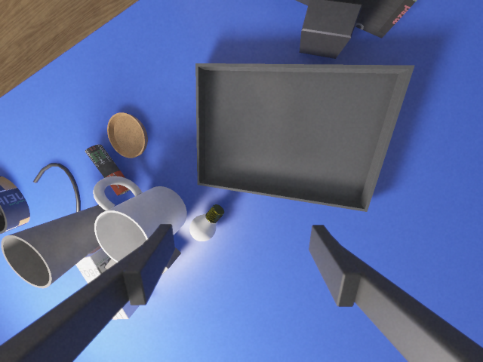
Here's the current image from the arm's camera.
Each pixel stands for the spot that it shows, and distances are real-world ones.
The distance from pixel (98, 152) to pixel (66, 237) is 11 cm.
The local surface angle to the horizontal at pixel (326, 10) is 0 deg.
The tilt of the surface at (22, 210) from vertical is 1 deg.
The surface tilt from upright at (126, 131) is 90 deg.
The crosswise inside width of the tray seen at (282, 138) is 12 cm.
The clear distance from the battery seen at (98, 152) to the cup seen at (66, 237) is 4 cm.
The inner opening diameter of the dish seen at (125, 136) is 5 cm.
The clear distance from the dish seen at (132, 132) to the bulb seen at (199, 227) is 11 cm.
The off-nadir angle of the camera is 24 deg.
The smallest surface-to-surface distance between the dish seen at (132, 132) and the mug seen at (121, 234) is 3 cm.
